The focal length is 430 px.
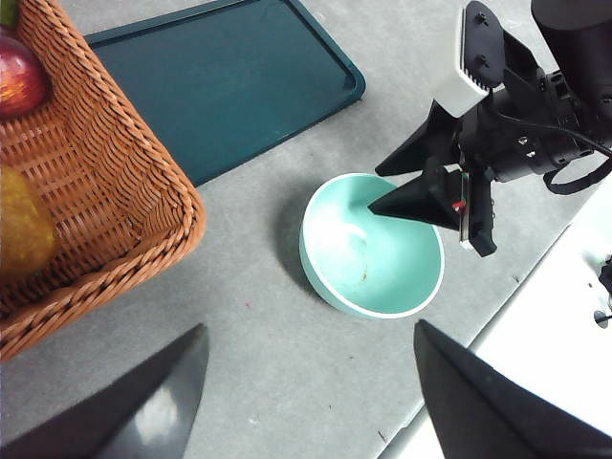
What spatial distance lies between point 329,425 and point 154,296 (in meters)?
0.158

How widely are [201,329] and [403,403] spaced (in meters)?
0.276

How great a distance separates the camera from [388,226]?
1.275 feet

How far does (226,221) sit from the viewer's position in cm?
35.7

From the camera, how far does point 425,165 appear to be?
326 millimetres

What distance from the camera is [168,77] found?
0.391 m

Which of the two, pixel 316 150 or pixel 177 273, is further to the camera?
pixel 316 150

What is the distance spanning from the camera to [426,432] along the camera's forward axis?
0.347 meters

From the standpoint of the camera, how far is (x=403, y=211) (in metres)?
0.345

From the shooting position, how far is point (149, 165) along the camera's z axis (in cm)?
29.2

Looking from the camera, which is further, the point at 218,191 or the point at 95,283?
the point at 218,191

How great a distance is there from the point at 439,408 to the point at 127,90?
1.197ft

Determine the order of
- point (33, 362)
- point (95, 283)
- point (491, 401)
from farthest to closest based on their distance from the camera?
point (33, 362), point (95, 283), point (491, 401)

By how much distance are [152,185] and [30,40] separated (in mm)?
154

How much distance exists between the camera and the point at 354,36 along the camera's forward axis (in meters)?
0.515

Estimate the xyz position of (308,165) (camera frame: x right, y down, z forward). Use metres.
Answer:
(-0.005, -0.061, 0.411)

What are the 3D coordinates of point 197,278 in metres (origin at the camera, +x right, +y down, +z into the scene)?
(-0.088, 0.037, 0.329)

